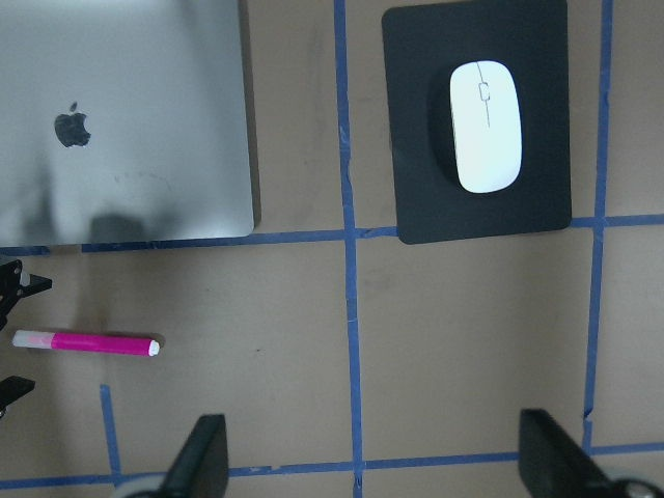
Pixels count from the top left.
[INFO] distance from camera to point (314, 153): 17.4 in.
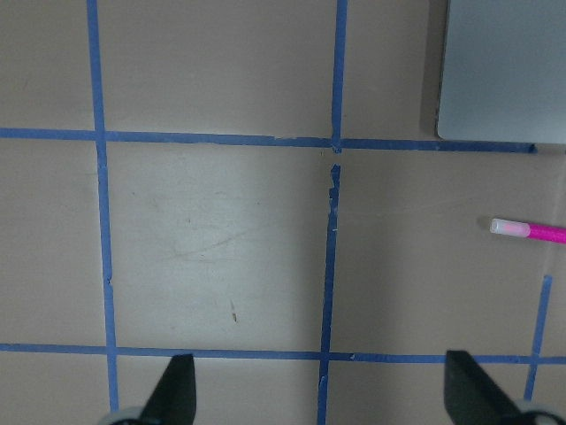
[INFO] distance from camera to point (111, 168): 17.0 in.
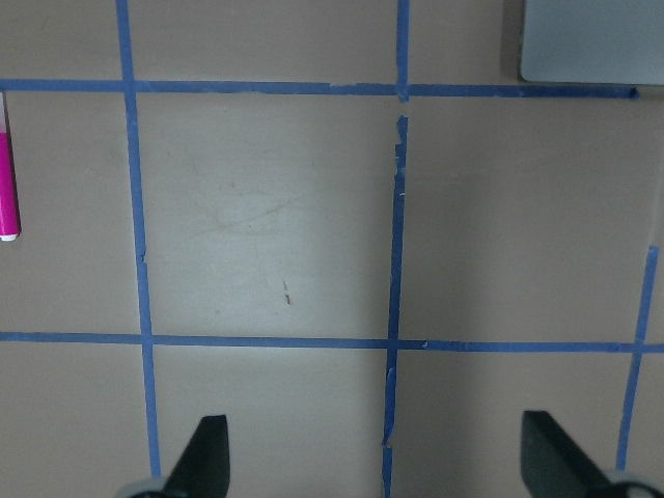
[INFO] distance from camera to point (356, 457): 17.3 in.
